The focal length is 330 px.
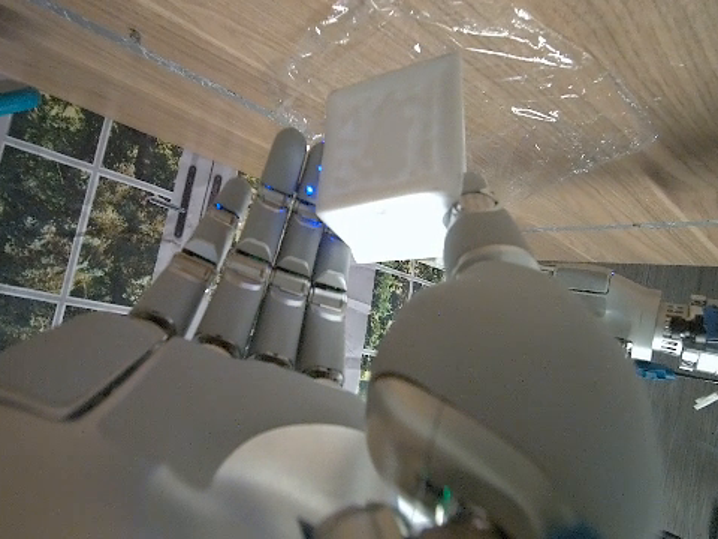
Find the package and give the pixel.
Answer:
(395,142)

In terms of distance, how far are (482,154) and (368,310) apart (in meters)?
0.49

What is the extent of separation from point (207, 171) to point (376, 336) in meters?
0.52

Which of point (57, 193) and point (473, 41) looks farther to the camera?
point (57, 193)

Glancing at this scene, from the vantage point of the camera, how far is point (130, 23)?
0.28 metres

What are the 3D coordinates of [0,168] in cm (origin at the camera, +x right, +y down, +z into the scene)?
(-52.5, -13.7, 43.1)

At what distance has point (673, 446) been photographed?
1489 mm

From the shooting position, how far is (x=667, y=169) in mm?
360

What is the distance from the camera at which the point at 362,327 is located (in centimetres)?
81.1

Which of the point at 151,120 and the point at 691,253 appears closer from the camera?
the point at 151,120

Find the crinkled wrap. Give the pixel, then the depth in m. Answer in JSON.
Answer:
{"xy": [537, 104], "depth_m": 0.299}

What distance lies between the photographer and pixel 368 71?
0.965ft

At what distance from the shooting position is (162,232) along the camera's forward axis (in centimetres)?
55.1

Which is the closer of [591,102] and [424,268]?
[591,102]

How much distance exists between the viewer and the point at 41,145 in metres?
0.46

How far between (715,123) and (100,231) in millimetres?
720

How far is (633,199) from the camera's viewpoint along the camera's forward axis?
1.419 ft

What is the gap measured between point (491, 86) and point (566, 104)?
2.40 inches

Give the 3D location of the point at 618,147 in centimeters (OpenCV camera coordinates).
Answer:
(23.1, -10.1, 33.6)
